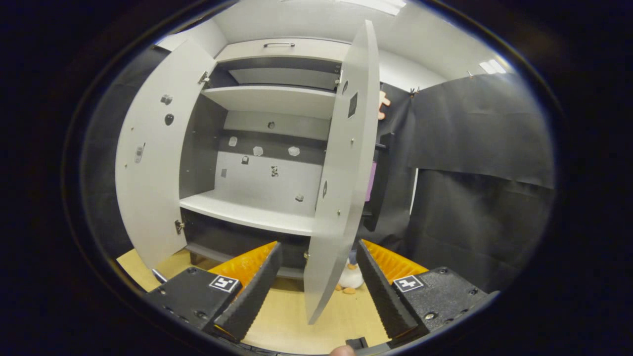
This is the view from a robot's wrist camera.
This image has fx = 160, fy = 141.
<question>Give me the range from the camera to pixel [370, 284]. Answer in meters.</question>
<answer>Approx. 0.093 m.</answer>
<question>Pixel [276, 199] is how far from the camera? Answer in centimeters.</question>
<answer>Approx. 60.9 cm.</answer>
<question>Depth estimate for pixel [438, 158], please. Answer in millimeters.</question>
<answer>Approx. 658 mm.</answer>
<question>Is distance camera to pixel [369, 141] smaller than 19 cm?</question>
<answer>Yes.</answer>
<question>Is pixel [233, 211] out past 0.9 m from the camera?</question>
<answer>No.</answer>
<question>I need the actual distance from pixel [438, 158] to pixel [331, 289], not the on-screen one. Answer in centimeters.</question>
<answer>Approx. 86.8 cm.</answer>
